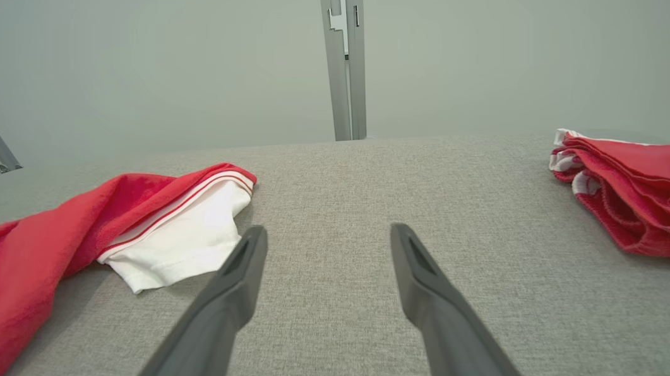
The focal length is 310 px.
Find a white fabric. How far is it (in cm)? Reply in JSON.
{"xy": [180, 250], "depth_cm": 22.3}
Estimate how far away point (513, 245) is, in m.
0.223
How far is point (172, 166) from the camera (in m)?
0.408
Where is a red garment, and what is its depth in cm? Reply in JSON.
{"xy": [646, 186], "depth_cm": 19.2}
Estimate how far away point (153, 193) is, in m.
0.280
